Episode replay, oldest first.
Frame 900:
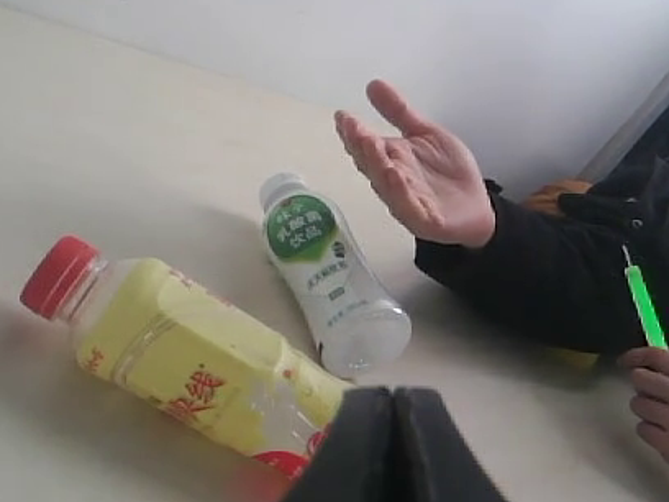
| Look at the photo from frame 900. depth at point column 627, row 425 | 77.3 cm. |
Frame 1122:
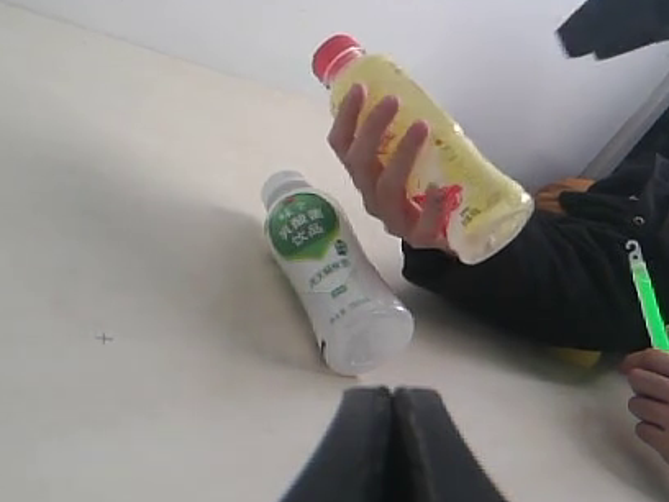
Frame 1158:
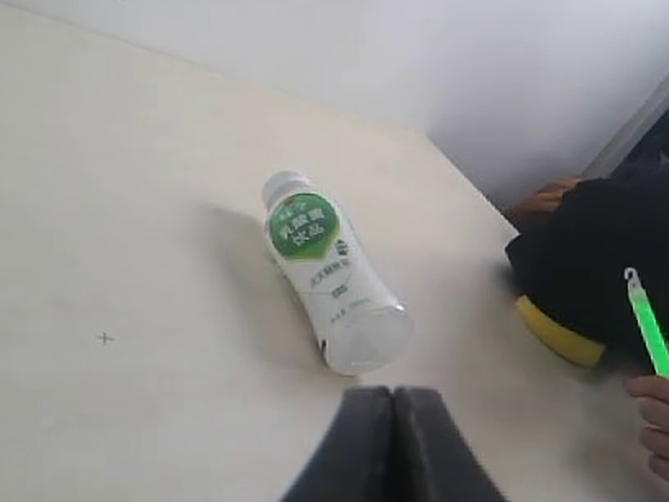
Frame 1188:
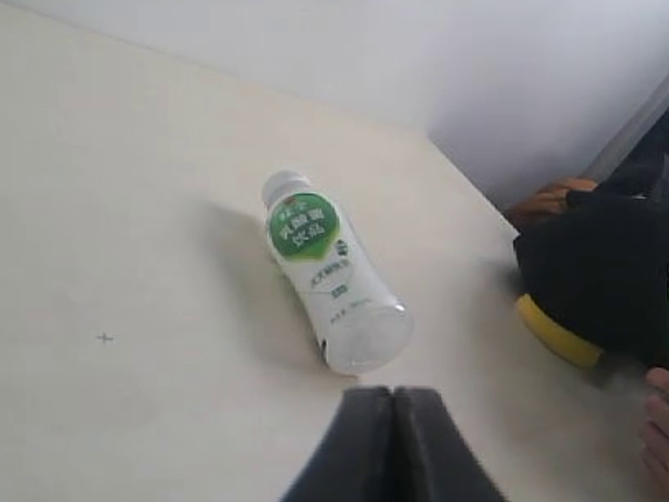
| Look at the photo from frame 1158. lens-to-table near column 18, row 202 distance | 49.9 cm. |
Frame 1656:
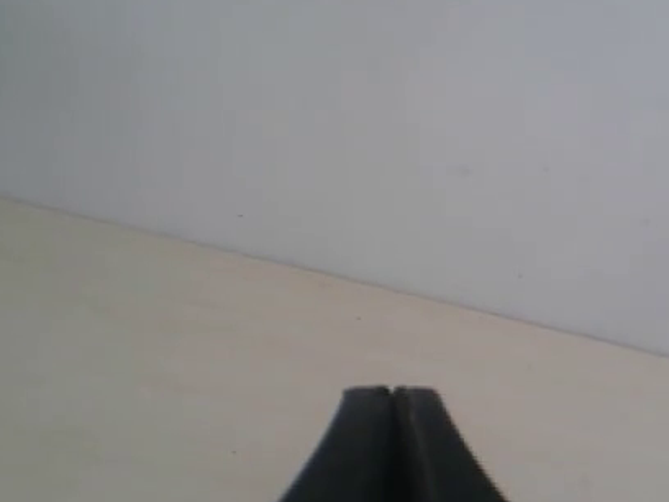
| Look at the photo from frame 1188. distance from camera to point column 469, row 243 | 92.3 cm. |
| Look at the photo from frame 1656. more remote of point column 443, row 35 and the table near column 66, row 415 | Point column 443, row 35. |
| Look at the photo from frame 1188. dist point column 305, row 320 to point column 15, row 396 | 23.0 cm. |
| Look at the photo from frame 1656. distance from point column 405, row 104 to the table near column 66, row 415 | 35.3 cm. |
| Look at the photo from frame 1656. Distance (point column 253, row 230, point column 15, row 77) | 22.0 cm. |
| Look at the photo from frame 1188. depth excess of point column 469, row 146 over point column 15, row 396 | 89.1 cm. |
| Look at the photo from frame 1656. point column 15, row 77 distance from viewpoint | 65.1 cm. |
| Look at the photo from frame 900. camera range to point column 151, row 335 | 39.4 cm. |
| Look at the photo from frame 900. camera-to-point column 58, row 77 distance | 66.0 cm. |
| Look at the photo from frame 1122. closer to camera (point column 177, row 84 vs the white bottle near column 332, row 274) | The white bottle near column 332, row 274. |
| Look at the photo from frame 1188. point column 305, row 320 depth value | 57.7 cm. |
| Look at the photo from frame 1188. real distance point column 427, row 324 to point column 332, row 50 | 41.5 cm. |
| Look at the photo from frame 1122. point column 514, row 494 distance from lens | 55.8 cm. |
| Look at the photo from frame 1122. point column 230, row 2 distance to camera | 83.3 cm. |
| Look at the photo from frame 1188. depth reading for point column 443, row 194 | 101.2 cm. |
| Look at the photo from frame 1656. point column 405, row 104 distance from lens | 65.7 cm. |
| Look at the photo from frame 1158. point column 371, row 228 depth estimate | 78.5 cm. |
